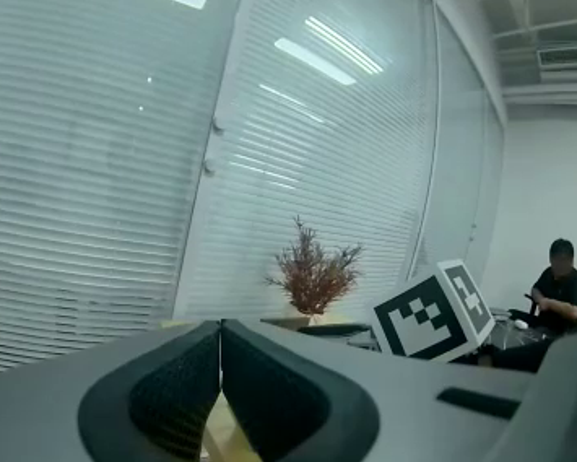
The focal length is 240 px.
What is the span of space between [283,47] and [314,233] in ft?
1.750

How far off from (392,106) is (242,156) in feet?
2.251

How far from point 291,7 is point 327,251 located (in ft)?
2.446

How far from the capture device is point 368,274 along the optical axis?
3.248ft

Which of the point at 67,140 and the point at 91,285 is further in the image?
the point at 91,285

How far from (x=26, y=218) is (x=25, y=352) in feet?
1.106

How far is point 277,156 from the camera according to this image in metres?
0.613

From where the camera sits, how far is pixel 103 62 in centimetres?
32.1

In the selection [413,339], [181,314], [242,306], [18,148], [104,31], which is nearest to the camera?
[413,339]

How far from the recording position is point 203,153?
19.25 inches

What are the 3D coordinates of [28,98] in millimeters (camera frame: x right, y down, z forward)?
(-474, -241, 250)

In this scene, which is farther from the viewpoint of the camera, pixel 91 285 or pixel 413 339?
pixel 91 285

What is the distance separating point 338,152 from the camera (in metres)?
0.745

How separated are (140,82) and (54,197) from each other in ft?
0.983

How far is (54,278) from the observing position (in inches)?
14.38

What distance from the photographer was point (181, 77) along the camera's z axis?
427mm

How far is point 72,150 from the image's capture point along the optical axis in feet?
1.096

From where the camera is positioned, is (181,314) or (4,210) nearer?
(4,210)

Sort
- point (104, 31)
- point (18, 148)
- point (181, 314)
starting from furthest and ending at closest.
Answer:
1. point (181, 314)
2. point (104, 31)
3. point (18, 148)

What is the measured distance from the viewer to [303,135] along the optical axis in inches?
25.57

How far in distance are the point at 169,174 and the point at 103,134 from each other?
0.540ft

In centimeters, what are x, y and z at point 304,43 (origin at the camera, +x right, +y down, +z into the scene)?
(7.3, -52.6, 59.1)

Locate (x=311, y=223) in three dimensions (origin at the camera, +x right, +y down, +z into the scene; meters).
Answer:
(0.067, -0.021, 0.736)
